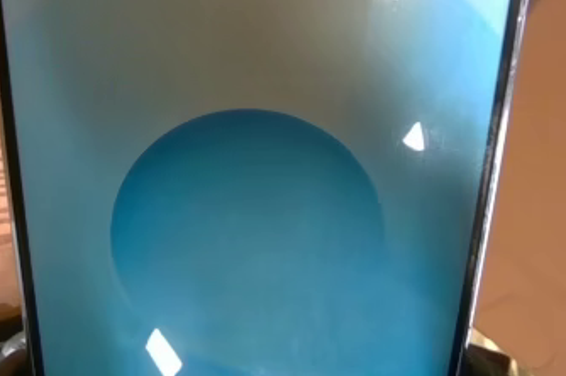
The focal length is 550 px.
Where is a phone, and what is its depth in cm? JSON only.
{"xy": [255, 49], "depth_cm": 7.6}
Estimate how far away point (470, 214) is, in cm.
8.1
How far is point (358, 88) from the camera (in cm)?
7.7
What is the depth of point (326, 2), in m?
0.074
